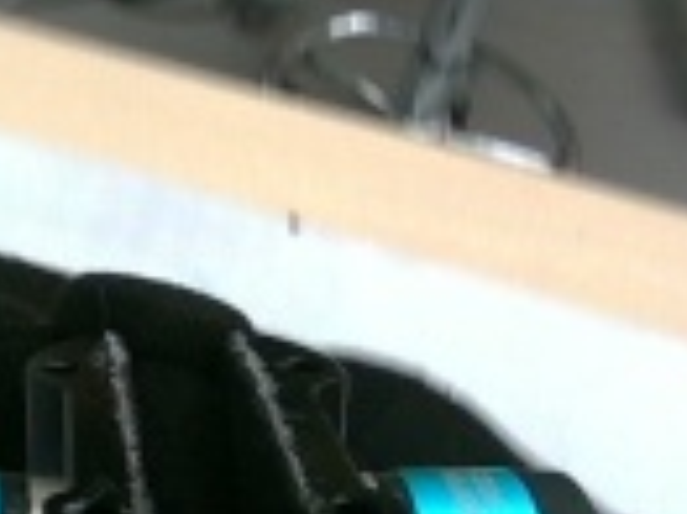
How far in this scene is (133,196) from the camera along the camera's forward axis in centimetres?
28.6

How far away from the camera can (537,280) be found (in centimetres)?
31.9

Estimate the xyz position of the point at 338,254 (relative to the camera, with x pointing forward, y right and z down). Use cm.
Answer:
(29.1, -0.2, 0.0)

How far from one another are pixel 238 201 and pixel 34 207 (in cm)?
5.9

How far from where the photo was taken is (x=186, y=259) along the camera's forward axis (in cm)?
27.5

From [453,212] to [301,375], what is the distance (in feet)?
0.729

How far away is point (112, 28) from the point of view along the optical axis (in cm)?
149.4

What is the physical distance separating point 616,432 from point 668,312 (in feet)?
0.202

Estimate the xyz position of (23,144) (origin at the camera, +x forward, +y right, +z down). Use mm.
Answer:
(290, -82, -30)

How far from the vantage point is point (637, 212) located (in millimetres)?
355

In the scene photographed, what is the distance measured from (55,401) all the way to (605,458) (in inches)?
7.26

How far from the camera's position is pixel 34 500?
8.2cm

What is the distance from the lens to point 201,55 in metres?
1.504

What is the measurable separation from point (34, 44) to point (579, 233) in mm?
165

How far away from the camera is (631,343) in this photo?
0.295 m

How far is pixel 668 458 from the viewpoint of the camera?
272mm

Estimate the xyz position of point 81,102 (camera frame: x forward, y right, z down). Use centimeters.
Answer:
(32.6, -7.5, -4.5)
